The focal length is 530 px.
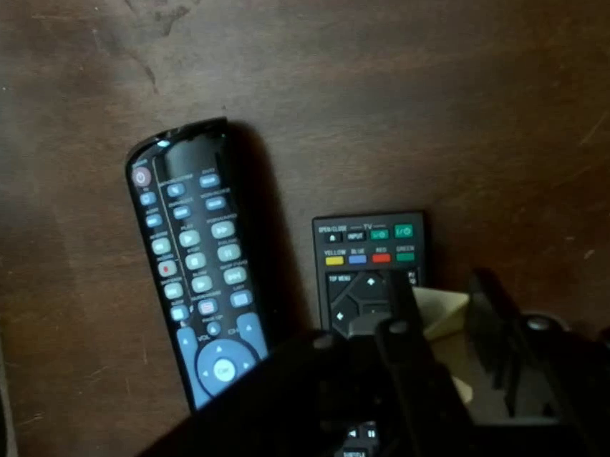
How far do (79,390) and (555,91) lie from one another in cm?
25.9

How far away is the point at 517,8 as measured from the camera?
19.8 centimetres

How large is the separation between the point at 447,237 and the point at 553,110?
64 millimetres

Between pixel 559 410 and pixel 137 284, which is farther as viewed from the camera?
pixel 137 284

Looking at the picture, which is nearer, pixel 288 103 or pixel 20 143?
pixel 288 103

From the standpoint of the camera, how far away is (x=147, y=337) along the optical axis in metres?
0.26

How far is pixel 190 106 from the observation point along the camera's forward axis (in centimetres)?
24.0

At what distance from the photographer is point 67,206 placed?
0.861 ft

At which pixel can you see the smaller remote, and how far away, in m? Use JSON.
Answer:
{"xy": [364, 254], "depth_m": 0.203}

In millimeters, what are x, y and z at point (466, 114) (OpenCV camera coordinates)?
(65, -46, 207)

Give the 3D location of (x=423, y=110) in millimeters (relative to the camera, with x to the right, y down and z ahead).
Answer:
(48, -48, 211)

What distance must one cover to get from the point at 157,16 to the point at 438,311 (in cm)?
17.8

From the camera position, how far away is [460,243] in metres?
0.21

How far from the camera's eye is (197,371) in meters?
0.22

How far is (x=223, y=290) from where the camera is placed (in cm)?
21.3

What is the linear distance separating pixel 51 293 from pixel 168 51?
0.433ft

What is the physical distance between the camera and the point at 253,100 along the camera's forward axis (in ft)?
0.76

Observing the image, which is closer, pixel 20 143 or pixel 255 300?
pixel 255 300
